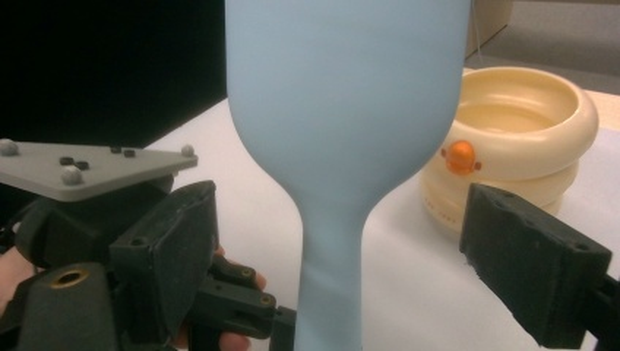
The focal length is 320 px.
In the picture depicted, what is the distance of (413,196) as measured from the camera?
29.1 centimetres

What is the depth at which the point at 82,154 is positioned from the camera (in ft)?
0.456

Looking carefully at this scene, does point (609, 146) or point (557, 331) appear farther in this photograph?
point (609, 146)

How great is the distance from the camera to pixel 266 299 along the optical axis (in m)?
0.153

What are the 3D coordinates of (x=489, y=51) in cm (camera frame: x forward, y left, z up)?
(174.1, -99.7, 68.9)

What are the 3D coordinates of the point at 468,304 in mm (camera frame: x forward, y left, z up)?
(214, -109, -87)

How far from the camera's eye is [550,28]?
1.778 metres

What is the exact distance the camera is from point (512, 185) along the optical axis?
0.197 metres

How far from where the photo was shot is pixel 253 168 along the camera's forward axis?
0.370m

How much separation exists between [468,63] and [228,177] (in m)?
1.742

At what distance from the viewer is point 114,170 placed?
5.00 inches

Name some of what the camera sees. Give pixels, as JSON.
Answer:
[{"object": "cream ring-shaped bowl", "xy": [524, 125]}]

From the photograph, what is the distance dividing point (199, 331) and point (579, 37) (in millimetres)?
2252

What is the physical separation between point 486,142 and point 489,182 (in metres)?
0.030

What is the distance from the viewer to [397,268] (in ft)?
0.803

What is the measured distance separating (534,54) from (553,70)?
0.601ft

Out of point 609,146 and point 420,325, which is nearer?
point 420,325

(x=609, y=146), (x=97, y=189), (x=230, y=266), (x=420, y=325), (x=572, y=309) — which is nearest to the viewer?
(x=572, y=309)
